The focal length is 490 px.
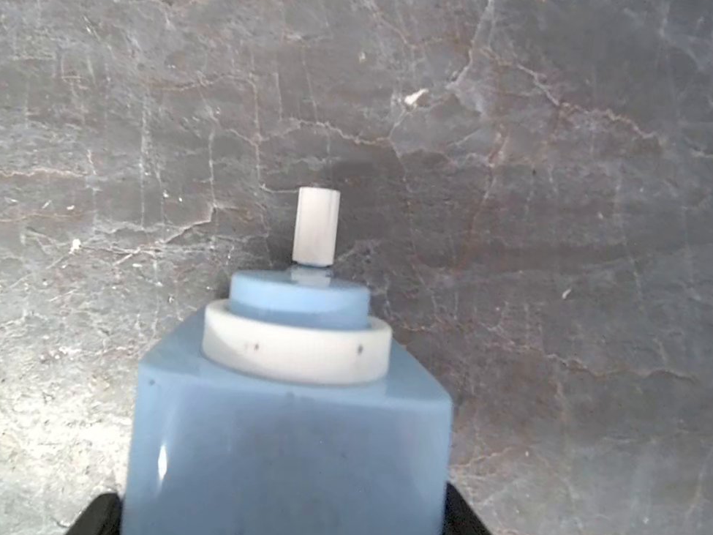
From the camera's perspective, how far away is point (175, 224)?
0.477 ft

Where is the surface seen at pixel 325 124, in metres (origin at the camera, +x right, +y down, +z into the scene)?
(-0.011, -0.042, 0.151)

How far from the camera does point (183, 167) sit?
0.14 meters

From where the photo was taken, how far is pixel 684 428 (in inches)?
6.96

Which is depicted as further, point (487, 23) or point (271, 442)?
point (487, 23)

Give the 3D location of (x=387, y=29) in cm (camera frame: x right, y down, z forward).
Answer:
(0.8, -6.8, 15.3)

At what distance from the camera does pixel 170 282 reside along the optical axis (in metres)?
0.15

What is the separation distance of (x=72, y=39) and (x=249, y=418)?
127 mm

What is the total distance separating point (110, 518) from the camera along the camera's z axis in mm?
81

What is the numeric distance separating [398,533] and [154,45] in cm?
13.7

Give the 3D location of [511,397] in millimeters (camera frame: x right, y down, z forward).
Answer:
(46, 38, 167)

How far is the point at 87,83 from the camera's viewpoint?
13.8 cm

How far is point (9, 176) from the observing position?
13.6 centimetres

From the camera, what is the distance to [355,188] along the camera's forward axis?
0.15 m

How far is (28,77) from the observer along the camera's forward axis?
135mm

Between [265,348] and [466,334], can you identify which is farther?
[466,334]

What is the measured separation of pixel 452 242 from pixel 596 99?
0.06m

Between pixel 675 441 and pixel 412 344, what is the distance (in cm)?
8.7

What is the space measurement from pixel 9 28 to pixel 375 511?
6.30 inches

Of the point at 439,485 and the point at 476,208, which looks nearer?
the point at 439,485
